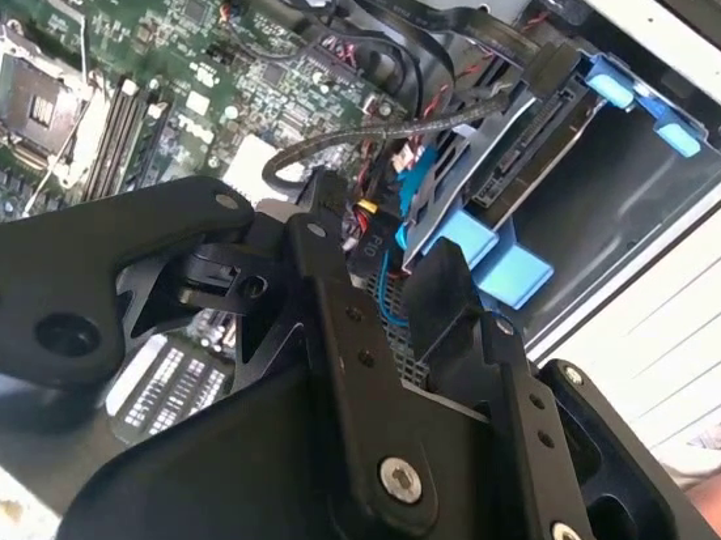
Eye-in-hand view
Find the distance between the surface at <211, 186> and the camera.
Maybe 11.0 centimetres.
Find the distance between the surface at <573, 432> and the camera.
Maybe 10.9 centimetres.
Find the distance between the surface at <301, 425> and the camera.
Maybe 7.6 centimetres.
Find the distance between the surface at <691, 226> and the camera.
Maybe 18.9 centimetres.
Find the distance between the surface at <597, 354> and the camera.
Maybe 43.1 centimetres.
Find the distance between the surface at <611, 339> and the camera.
Maybe 42.1 centimetres.
